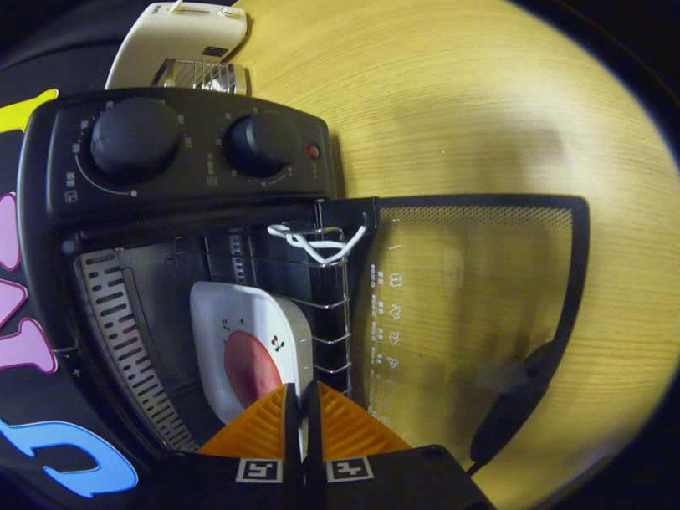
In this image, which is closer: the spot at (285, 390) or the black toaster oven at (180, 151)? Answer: The black toaster oven at (180, 151).
